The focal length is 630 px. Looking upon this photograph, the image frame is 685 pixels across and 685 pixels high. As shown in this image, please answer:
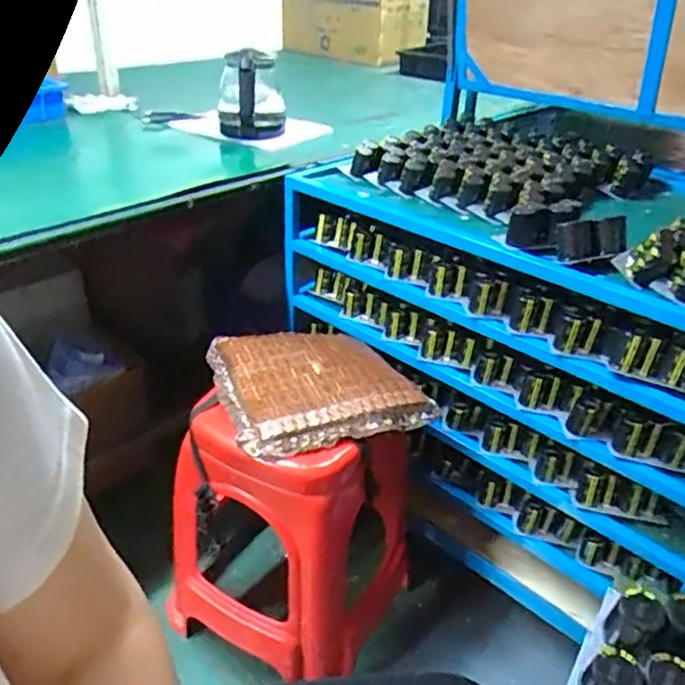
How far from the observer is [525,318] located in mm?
953

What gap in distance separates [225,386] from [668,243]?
2.223ft

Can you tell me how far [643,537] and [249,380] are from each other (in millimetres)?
645

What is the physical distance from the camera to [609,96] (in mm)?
1239

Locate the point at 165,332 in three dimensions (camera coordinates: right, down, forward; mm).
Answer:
(-701, -41, 2511)

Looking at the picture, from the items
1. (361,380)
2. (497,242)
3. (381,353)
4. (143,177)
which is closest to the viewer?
(497,242)

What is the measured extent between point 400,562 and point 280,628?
1.129ft

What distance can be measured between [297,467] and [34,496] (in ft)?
2.021

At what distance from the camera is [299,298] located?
1.285 meters

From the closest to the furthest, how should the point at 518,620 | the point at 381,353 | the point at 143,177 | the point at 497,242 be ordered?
the point at 497,242
the point at 381,353
the point at 518,620
the point at 143,177

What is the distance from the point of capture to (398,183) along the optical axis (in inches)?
45.54

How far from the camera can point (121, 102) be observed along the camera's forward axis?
5.612 feet

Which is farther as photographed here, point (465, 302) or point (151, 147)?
point (151, 147)

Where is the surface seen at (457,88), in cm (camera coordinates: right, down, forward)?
(27.3, -60.4, 150.9)

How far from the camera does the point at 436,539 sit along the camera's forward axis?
1223mm

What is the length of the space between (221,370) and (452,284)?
405 mm

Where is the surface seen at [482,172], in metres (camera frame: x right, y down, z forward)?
(0.249, -0.301, 1.124)

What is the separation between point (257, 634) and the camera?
3.351 ft

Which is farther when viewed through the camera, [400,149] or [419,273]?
[400,149]

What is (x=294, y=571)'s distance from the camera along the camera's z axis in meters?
0.968

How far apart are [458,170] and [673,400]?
0.531 meters

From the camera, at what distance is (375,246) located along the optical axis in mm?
1149

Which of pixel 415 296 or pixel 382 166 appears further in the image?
pixel 382 166
